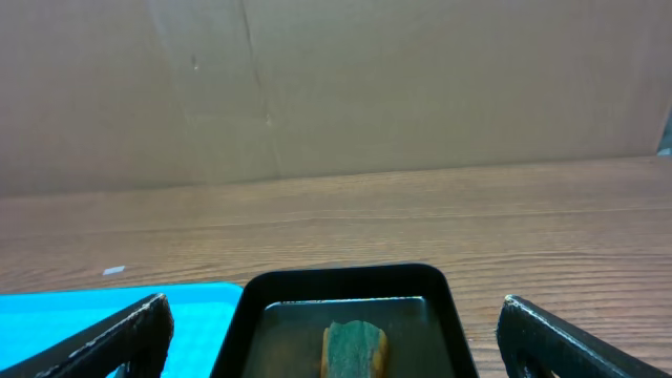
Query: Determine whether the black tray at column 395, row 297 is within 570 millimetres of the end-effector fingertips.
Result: Yes
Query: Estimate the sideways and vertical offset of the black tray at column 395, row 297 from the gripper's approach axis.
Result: 61 millimetres to the right, 169 millimetres down
